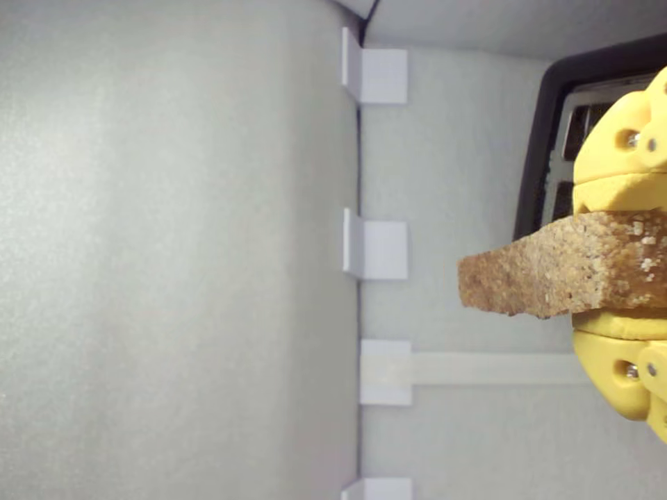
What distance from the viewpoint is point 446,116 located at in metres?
0.647

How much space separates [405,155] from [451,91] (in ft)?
0.335

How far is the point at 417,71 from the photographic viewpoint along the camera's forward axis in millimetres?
646

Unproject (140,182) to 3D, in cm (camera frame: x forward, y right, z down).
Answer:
(40.2, -15.3, -5.3)

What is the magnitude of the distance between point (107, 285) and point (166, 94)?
0.539ft

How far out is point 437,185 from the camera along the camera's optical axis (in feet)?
2.083

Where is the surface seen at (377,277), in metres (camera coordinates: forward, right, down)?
(0.602, 0.051, 0.032)

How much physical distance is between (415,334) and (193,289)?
0.294m

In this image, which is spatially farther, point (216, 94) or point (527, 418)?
point (527, 418)

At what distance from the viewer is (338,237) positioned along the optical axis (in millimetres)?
559

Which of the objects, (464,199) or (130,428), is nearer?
(130,428)

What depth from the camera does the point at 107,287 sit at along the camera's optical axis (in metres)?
0.386

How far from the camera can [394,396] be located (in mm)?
596

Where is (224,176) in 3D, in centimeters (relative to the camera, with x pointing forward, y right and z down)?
(44.7, -9.5, -6.5)

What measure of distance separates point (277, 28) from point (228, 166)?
16.1cm

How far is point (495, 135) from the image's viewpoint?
0.657 meters

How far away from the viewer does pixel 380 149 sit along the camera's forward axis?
62.6 centimetres

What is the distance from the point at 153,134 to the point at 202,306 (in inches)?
5.73

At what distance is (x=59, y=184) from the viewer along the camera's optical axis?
0.388m

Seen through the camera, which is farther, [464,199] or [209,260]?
[464,199]

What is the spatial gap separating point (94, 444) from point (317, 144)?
346 millimetres
